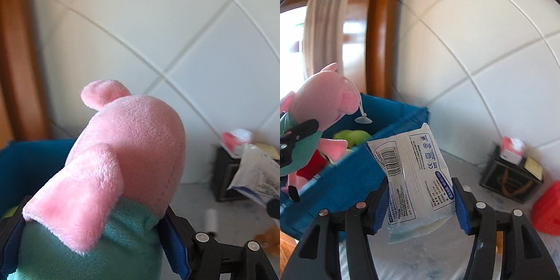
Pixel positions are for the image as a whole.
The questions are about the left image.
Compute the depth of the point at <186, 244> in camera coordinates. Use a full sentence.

The point at <186, 244> appears at a camera distance of 2.9in.

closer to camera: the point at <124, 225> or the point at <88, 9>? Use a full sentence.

Of the point at <124, 225> and the point at <88, 9>, the one in front from the camera's view is the point at <124, 225>.

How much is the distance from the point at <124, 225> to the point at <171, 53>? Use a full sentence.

distance from the point at <124, 225> to the point at <171, 53> is roughly 24.5in

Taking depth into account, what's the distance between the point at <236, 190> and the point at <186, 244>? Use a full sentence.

The point at <186, 244> lies at a distance from the point at <236, 190> of about 26.5in.

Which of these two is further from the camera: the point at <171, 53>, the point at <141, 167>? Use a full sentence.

Of the point at <171, 53> and the point at <141, 167>, the one sitting further away is the point at <171, 53>.

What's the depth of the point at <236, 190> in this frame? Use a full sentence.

Seen from the camera, the point at <236, 190> lies at a depth of 25.1in.

